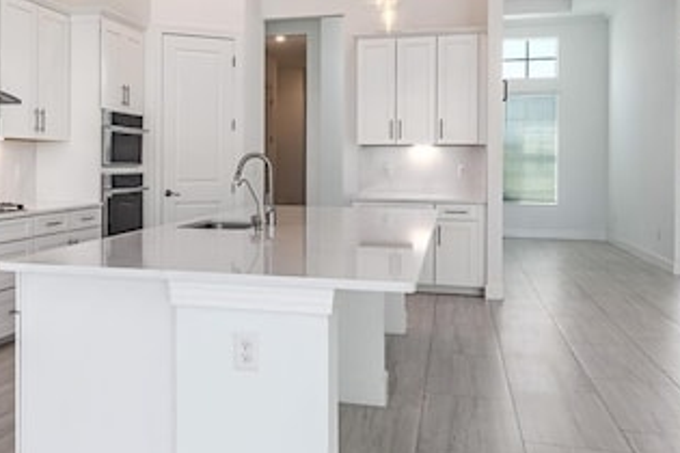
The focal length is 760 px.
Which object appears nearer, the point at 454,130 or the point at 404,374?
the point at 404,374

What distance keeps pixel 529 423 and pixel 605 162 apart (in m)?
8.92

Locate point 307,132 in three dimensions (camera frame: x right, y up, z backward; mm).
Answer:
(-362, 1005, -8136)

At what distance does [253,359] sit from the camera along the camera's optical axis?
2177mm

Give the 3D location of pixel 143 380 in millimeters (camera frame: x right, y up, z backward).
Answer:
(-611, -479, -2328)

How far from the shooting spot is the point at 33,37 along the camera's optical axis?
4.91m

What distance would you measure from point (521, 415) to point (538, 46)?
917 cm

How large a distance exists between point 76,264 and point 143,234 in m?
0.87

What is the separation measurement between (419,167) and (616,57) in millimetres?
5162

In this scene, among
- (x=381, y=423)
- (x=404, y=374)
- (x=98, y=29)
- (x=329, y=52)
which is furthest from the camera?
(x=329, y=52)

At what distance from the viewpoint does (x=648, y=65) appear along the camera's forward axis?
9421mm

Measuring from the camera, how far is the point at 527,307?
6.46 metres

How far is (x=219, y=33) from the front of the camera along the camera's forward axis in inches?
259

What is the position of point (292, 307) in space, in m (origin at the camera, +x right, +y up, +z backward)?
(-0.14, -0.22, -2.13)

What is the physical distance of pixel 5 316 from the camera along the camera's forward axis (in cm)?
441

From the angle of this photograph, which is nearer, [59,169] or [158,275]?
[158,275]

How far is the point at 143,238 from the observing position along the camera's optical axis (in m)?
2.94

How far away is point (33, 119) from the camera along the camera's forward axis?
4.98 m

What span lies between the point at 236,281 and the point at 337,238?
37.3 inches

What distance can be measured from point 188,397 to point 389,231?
1.33 m

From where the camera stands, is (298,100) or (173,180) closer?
(173,180)

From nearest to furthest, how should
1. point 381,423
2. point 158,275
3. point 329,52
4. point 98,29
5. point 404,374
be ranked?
1. point 158,275
2. point 381,423
3. point 404,374
4. point 98,29
5. point 329,52

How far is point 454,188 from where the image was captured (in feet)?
24.2
